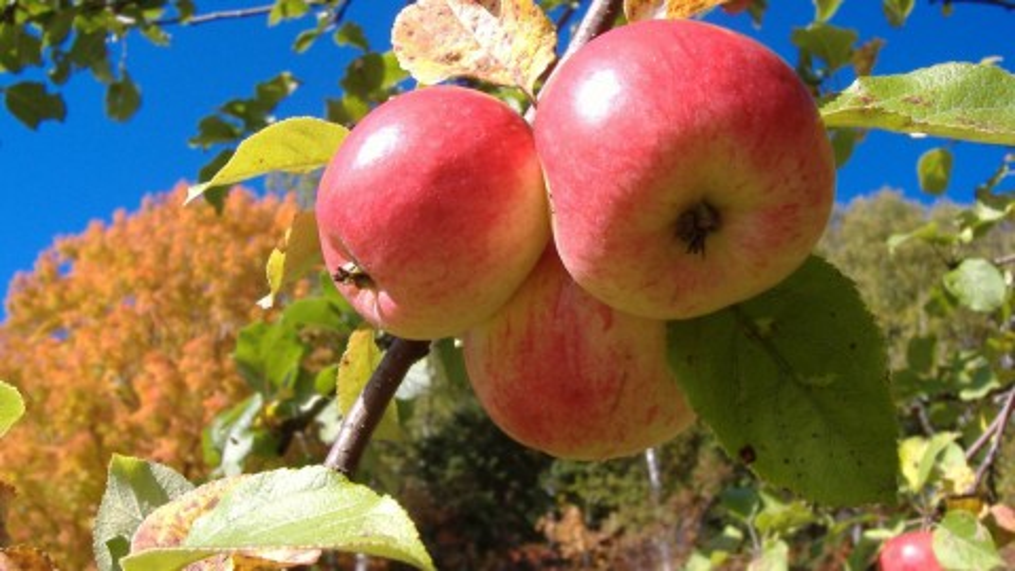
Operator: From this vantage point, how far off is the green leaf seen at (796, 388) (cm)?
Robot: 37.0 cm.
Operator: The red apple seen at (681, 168) is how far from the camera (cm)?
Robot: 33.4 cm.
Operator: What's the camera's distance to the yellow leaf seen at (280, 151) (cm)?
Robot: 39.4 cm.
Operator: how far away is point (474, 263) from the camera in this shot
Give it in cm.
Robot: 35.9 cm.
Operator: Given 23 cm, is point (555, 333) nearer the camera than that? (yes/no)
Robot: No.
Operator: Taking depth into account, what's the distance between the yellow leaf seen at (280, 151) and the green leaf seen at (796, 388) (cm)?
Robot: 14.8 cm.
Operator: How far away from the viewer does point (861, 352) sit (cm)?
Robot: 36.8 cm.
Operator: From the camera, how far is point (523, 288) (cm)?
Robot: 38.6 cm.
